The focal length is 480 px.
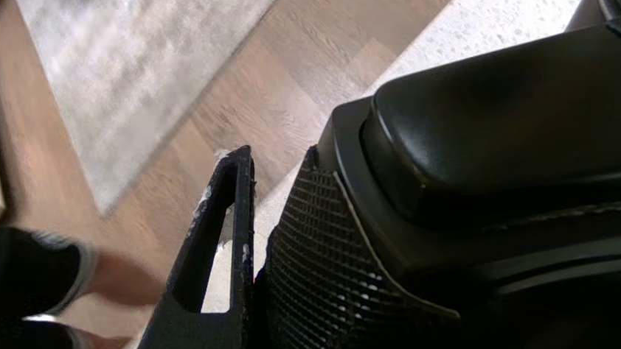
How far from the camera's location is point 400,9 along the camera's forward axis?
1436 mm

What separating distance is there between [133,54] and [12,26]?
154.0 centimetres

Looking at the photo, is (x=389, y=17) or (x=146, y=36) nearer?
(x=389, y=17)

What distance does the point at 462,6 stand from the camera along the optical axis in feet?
1.194

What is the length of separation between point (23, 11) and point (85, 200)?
1747mm

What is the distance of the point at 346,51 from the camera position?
1505 mm

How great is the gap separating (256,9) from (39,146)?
150.4cm

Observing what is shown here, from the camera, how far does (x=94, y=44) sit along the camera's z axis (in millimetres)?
2359

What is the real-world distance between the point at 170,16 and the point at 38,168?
3.639ft

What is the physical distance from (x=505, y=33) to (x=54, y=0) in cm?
308.9

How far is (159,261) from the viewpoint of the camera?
1.708 meters

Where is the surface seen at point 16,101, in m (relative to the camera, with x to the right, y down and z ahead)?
(-1.797, -0.447, 2.712)

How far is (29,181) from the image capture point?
2.408 meters

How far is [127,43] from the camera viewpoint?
7.176ft

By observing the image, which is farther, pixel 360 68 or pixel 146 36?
pixel 146 36

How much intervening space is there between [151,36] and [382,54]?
118.4cm

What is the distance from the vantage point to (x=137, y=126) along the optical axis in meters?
2.000

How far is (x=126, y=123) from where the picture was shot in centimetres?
204.6

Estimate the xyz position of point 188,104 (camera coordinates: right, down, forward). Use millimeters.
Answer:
(-493, -280, 1852)

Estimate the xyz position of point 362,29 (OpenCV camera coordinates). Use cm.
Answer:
(15.0, -44.7, 149.2)
